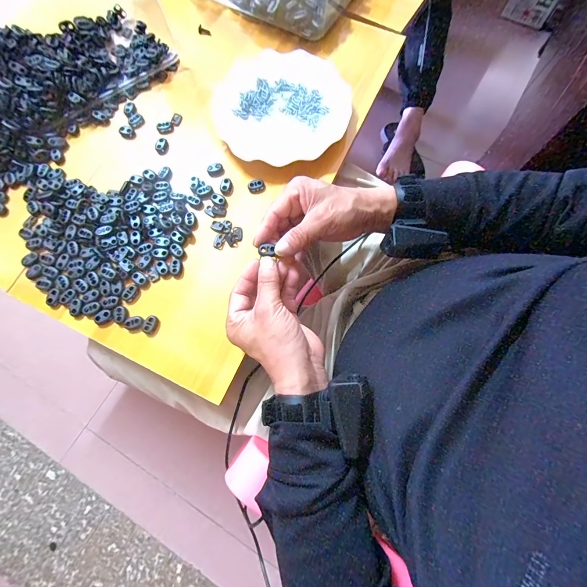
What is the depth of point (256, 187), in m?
0.40
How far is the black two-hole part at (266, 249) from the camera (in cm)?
33.5
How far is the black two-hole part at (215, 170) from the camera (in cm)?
41.6
